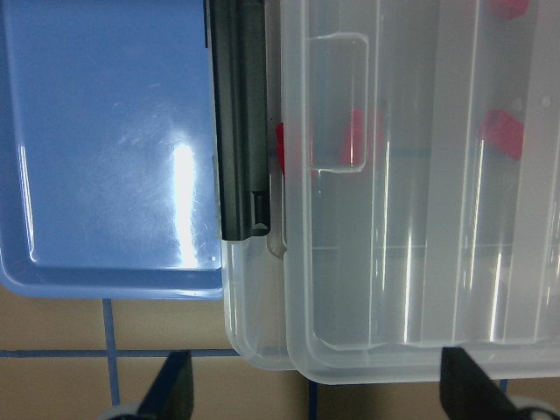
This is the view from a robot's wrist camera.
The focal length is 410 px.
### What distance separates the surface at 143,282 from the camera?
44.0 centimeters.

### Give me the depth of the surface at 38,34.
39.5 centimeters.

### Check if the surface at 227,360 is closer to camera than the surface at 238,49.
No.

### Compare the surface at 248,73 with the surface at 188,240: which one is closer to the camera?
The surface at 248,73.

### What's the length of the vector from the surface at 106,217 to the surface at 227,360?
21.7 centimeters.

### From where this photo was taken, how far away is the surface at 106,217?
43.8 centimeters.

